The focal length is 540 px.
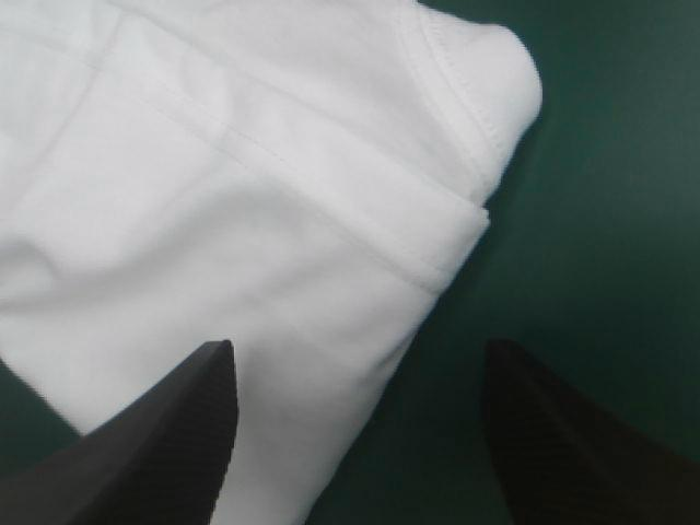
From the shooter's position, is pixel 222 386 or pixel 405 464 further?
pixel 405 464

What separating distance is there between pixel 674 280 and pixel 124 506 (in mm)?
115

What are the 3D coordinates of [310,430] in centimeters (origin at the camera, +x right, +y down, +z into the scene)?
(-1.0, 5.1, 14.2)

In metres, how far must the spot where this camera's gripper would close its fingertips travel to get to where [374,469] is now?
0.044

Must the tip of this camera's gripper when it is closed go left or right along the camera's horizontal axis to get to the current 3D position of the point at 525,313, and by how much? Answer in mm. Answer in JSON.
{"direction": "right", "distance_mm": 43}

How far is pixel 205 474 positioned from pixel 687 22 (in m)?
0.139

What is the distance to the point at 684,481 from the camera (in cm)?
6.7

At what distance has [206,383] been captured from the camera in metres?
0.101

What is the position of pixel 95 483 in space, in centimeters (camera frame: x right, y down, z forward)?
(-3.2, 3.1, 6.8)

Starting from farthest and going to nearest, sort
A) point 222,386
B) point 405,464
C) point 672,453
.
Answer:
point 405,464, point 222,386, point 672,453

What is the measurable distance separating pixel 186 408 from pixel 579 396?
66mm

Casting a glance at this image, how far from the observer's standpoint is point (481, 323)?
0.458 feet

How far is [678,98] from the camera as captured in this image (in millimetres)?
122

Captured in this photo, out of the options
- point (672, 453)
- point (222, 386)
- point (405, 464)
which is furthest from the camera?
point (405, 464)

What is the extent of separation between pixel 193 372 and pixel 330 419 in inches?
1.99

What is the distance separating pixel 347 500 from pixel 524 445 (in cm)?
7.6

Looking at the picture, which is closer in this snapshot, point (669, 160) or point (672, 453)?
point (672, 453)

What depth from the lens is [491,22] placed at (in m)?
0.144

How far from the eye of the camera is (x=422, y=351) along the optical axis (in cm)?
14.7

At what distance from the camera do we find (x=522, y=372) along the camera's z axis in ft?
0.329

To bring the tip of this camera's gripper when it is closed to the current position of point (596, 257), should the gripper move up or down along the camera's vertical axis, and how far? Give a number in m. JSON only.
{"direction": "up", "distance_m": 0.027}

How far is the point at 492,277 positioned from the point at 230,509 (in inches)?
3.82

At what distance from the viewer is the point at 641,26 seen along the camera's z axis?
0.127 m

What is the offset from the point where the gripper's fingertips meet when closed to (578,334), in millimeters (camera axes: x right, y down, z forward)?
(53, -9, 7)

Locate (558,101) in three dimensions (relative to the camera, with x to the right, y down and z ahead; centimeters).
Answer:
(5.2, -3.4, 13.4)

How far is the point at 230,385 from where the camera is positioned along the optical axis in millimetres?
116
